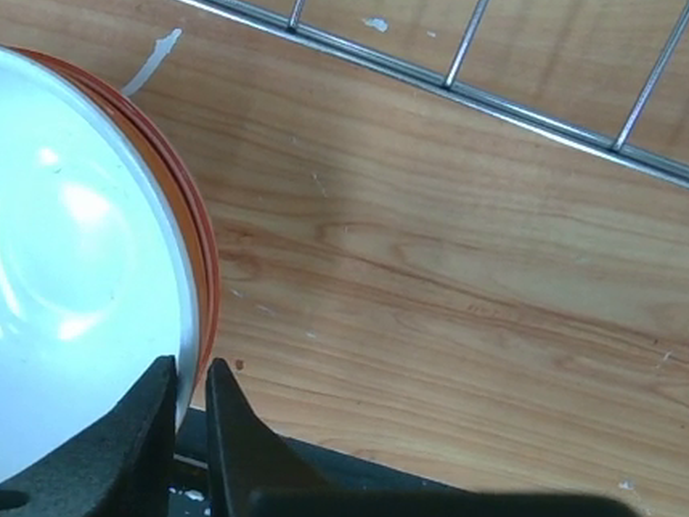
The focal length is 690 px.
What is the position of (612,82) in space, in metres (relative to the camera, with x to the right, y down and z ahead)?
(0.071, -0.048, 0.205)

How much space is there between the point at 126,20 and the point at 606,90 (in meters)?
0.140

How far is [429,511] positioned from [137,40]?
203 mm

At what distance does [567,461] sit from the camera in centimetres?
23.6

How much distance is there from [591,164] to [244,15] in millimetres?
108

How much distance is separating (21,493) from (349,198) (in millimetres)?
158

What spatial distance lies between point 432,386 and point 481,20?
0.112 meters

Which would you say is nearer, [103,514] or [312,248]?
[103,514]

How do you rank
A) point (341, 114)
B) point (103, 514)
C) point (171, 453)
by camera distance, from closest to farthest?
point (103, 514), point (171, 453), point (341, 114)

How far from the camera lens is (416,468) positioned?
0.240m

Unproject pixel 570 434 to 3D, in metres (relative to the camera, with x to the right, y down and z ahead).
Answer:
(0.070, 0.056, 0.233)

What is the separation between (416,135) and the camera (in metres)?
0.211

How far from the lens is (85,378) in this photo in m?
0.186

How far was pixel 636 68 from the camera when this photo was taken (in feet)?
0.668

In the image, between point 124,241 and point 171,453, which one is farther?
point 124,241

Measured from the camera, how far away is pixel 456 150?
21.2 centimetres

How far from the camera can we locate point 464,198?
0.215m

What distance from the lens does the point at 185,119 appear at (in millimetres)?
213

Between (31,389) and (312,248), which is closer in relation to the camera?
(31,389)

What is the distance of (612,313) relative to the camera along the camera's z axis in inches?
8.74

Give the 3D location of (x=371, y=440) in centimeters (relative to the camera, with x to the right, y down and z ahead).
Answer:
(0.8, 6.2, 23.8)

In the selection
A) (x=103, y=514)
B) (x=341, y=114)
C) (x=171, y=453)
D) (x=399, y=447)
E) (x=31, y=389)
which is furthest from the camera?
(x=399, y=447)

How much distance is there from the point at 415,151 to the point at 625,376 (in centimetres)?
9.4
